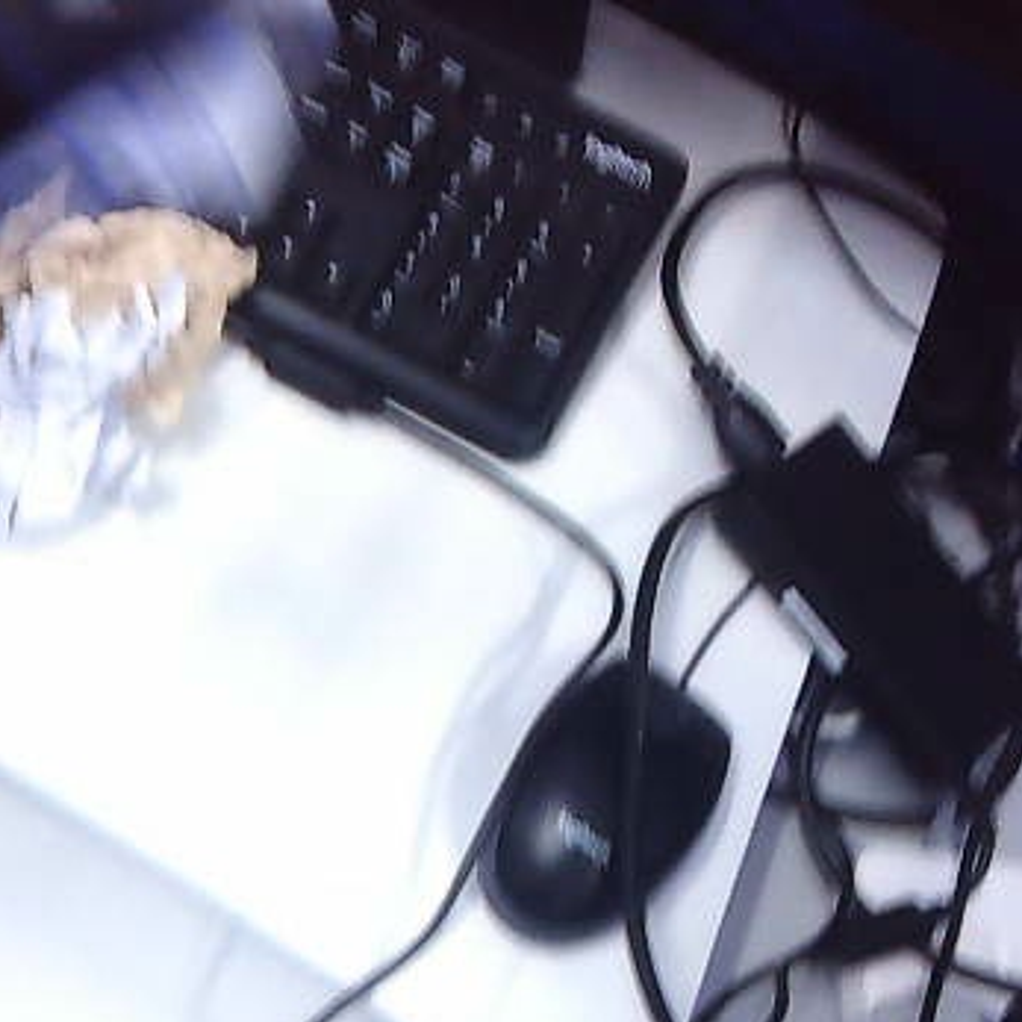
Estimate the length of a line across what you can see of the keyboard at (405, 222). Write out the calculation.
Real size: about 13.1 cm
Edge pixels: (296, 168), (604, 322)
Apparent size = sqrt((604 - 296)^2 + (322 - 168)^2) = 344 px
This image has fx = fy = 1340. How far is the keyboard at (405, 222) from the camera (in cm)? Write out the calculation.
Distance from the camera = focal length * real size / apparent size = 1340 * 13.1 / 344 = 51.0 cm
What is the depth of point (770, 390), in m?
0.548
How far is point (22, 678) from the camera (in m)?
0.448
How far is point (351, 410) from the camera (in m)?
0.505
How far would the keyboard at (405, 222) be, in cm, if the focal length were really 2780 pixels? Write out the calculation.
Distance from the camera = focal length * real size / apparent size = 2780 * 13.1 / 344 = 105.9 cm
